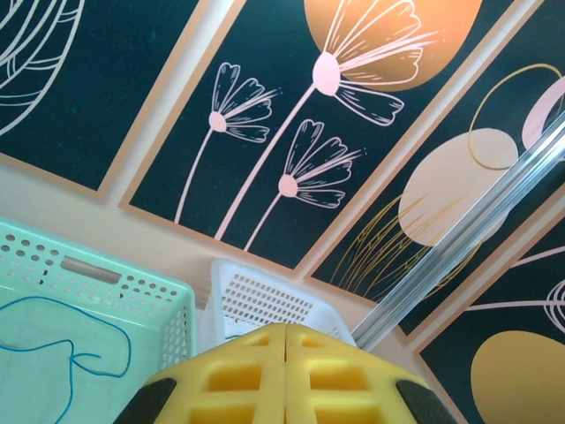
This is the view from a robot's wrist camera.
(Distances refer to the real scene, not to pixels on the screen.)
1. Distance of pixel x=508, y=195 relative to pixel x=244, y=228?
Roughly 0.505 m.
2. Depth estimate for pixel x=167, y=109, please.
Roughly 0.436 m.
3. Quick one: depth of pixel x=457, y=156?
Roughly 0.609 m.
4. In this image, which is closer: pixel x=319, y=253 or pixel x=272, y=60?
Pixel x=272, y=60.
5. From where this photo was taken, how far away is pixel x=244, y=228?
Roughly 0.564 m.
